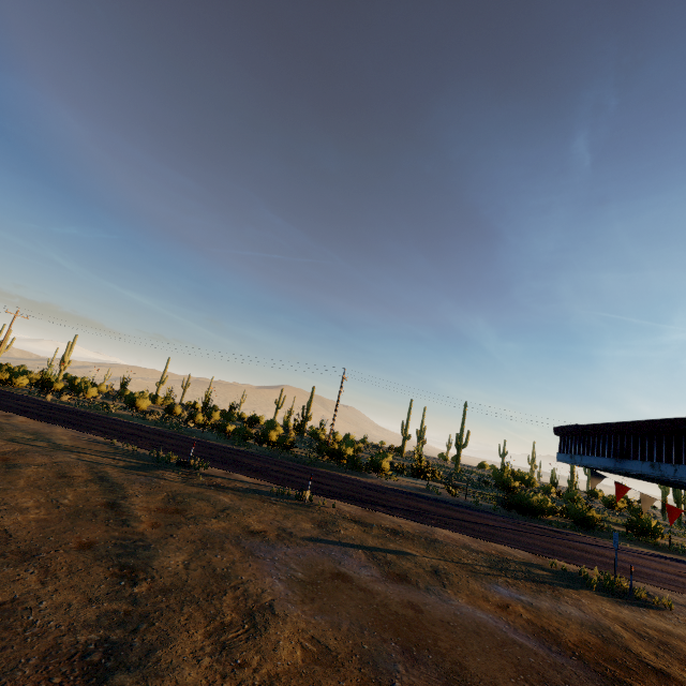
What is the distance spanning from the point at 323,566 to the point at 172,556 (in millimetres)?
3766

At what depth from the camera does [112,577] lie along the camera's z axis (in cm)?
666

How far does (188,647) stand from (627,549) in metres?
25.2

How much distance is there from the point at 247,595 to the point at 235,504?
6.09 m

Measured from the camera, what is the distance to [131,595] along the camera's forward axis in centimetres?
623

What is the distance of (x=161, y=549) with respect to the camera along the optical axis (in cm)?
814

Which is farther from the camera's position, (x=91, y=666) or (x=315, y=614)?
(x=315, y=614)

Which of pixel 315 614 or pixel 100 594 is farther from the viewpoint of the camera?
pixel 315 614

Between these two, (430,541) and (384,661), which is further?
(430,541)

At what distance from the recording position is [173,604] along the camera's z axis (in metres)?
6.23

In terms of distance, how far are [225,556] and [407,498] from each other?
48.3 feet

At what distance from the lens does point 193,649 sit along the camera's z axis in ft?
17.1

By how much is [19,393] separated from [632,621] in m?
45.0

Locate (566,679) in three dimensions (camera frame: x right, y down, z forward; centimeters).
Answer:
(431, 648, 661)

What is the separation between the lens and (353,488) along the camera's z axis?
20312 millimetres

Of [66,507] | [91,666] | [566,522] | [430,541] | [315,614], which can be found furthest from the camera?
[566,522]

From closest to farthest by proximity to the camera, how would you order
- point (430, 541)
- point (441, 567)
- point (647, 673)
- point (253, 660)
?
point (253, 660)
point (647, 673)
point (441, 567)
point (430, 541)

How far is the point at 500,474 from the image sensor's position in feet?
152

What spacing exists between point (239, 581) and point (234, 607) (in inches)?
38.0

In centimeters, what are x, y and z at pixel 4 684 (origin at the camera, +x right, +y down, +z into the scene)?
(-396, 399, 401)

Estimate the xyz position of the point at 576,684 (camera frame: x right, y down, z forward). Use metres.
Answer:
(4.43, 6.48, 6.51)

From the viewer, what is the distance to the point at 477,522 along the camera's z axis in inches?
717

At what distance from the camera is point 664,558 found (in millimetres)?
19516
